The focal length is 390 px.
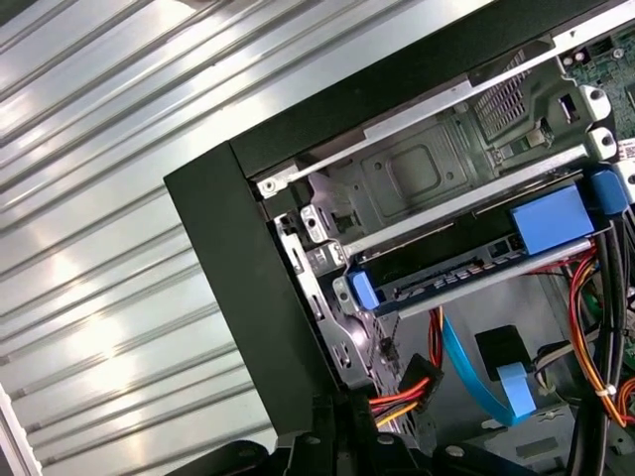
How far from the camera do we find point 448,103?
15.2 cm

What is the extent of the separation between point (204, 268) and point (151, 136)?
239mm

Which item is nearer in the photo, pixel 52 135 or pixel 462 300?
pixel 462 300

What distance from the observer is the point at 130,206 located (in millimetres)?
370

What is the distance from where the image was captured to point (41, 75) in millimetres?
370

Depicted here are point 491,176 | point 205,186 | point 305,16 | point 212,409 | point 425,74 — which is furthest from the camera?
point 212,409

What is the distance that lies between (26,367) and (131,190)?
0.23 m

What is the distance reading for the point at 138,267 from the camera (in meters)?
0.37

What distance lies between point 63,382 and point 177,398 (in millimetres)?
127

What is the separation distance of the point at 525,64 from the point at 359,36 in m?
0.20

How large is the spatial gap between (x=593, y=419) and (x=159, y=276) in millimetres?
348

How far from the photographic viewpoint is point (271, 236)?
16.6 centimetres

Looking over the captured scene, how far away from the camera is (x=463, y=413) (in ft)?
1.08

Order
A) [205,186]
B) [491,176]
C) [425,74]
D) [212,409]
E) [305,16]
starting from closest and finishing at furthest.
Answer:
[425,74]
[205,186]
[491,176]
[305,16]
[212,409]

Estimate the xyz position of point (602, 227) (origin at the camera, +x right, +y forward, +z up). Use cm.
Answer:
(12.0, 16.3, 0.6)

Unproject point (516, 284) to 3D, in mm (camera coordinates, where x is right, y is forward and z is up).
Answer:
(159, 312, -33)

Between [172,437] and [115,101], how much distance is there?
1.067 ft

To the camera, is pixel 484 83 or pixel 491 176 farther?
pixel 491 176

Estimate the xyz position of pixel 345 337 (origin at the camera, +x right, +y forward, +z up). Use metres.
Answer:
(0.012, 0.168, -0.041)

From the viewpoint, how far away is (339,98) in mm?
153

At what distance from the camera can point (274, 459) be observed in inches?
4.08

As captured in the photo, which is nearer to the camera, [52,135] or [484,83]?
[484,83]

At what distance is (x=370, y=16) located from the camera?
313 mm
